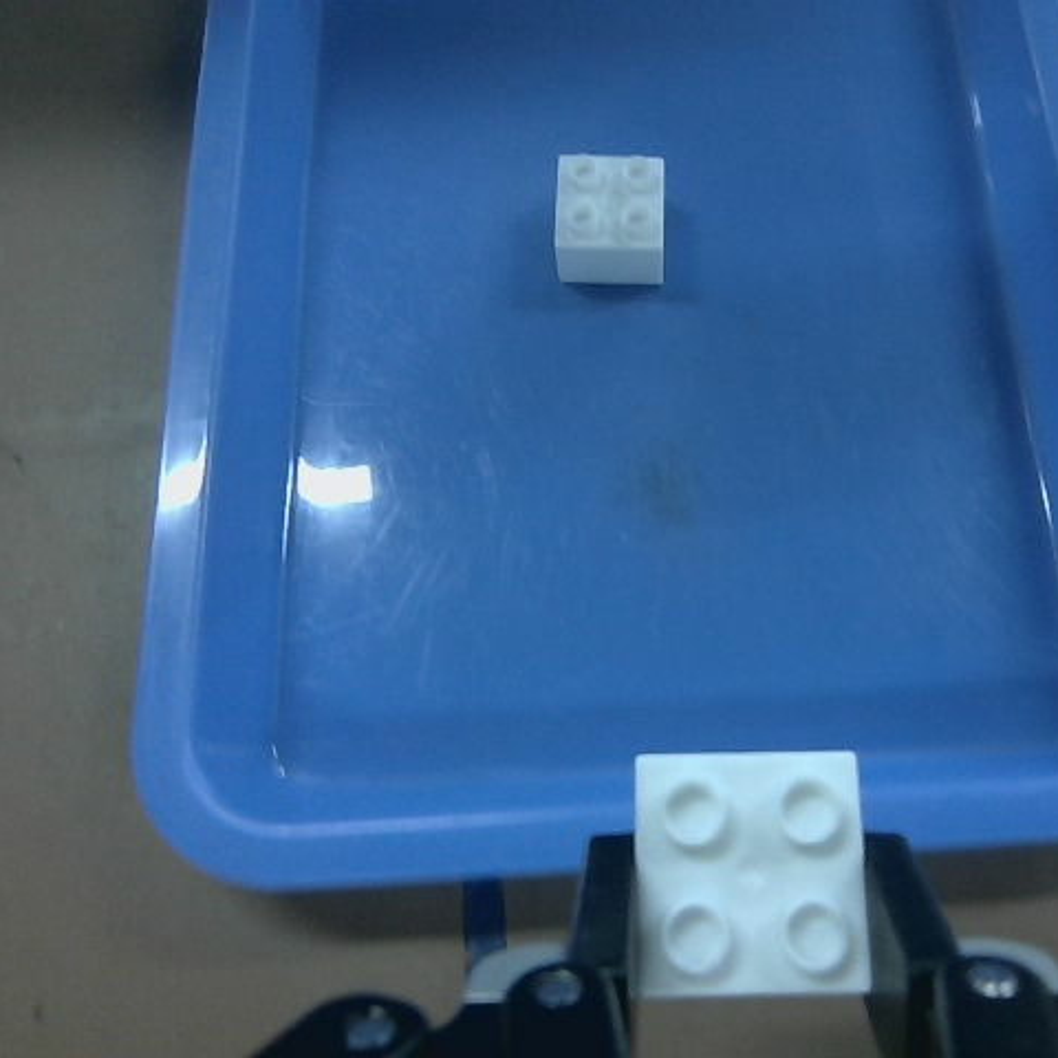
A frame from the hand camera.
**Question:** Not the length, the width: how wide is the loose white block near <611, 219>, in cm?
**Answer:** 3.1cm.

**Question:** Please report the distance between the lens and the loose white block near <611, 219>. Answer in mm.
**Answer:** 301mm.

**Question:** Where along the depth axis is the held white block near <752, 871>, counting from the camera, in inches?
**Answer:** 5.5in.

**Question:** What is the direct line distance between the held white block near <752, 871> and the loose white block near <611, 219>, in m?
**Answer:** 0.214m.

